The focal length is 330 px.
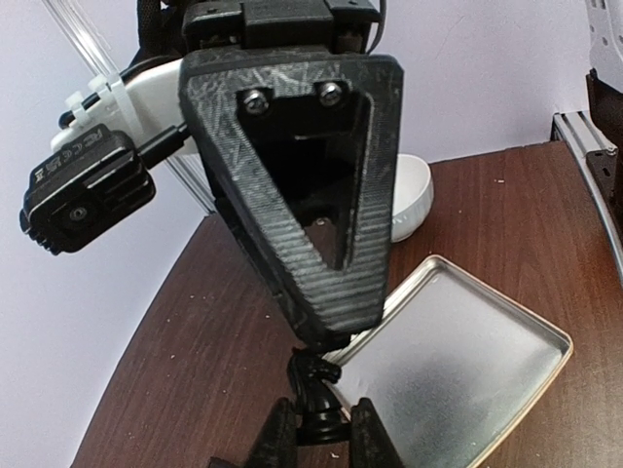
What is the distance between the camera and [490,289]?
0.265 m

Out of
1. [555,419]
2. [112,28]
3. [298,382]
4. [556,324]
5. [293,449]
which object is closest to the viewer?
[293,449]

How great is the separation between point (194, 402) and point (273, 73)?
389 mm

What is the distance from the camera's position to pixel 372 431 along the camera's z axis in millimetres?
72

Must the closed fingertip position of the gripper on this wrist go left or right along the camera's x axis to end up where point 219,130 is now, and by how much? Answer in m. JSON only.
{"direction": "left", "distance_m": 0.025}

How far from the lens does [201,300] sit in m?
0.491

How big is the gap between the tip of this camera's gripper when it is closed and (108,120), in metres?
0.127

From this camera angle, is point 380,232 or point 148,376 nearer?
point 380,232

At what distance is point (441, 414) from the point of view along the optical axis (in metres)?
0.223

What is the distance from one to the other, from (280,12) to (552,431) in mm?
286

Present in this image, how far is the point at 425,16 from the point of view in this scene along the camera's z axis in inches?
13.71

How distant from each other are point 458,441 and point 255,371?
0.227 metres

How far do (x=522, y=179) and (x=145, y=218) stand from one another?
0.667 m

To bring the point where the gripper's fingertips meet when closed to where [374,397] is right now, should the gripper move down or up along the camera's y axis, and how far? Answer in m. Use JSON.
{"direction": "down", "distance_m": 0.080}

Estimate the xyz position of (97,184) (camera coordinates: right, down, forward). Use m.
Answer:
(-0.078, -0.021, 0.095)

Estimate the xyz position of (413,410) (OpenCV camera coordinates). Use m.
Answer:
(0.075, 0.136, 0.236)

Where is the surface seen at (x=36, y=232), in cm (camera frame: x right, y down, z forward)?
(-10.4, -0.4, 8.9)

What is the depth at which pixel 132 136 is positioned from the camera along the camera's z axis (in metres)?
0.107

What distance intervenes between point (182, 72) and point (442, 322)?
279 mm

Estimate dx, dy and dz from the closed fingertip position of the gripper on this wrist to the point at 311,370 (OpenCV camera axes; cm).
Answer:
(-0.4, -1.4, 0.3)

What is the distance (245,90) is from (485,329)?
0.266 m

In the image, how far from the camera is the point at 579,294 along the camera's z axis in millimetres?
223

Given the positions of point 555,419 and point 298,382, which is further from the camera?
point 555,419

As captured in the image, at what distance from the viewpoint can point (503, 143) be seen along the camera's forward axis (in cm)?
44.9

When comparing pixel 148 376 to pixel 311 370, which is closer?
pixel 311 370

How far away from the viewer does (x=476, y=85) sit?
1.307 feet

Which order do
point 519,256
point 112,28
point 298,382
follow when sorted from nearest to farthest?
1. point 298,382
2. point 519,256
3. point 112,28
